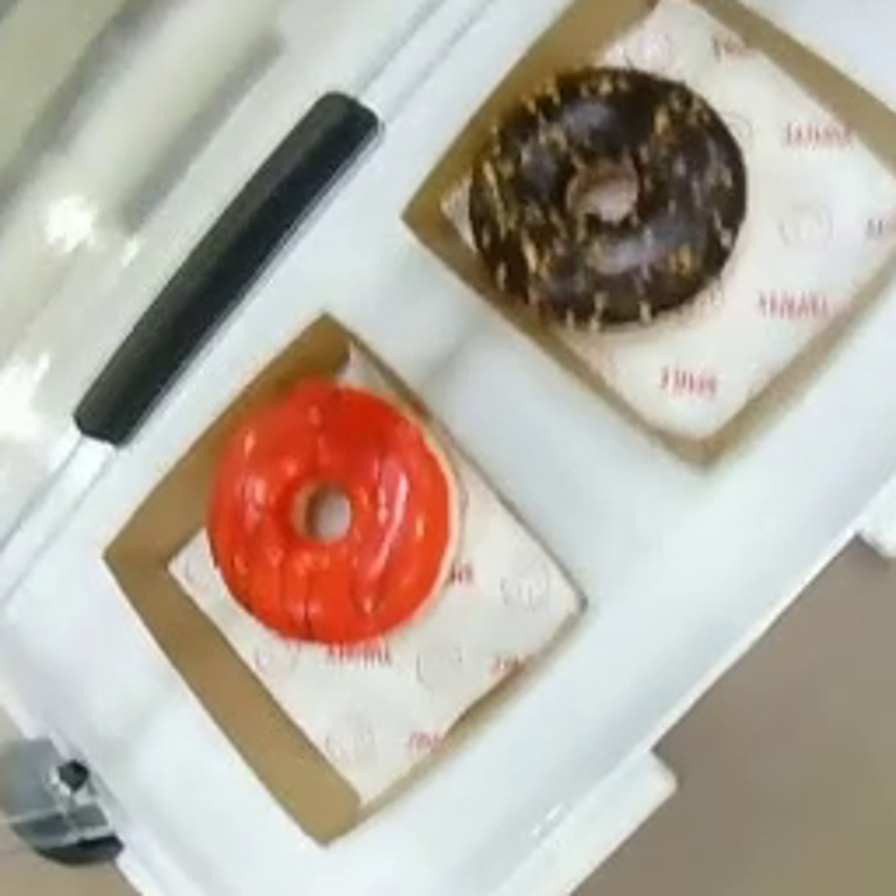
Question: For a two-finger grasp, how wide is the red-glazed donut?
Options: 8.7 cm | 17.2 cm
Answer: 8.7 cm

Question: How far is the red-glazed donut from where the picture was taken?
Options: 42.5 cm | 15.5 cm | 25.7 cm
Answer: 42.5 cm

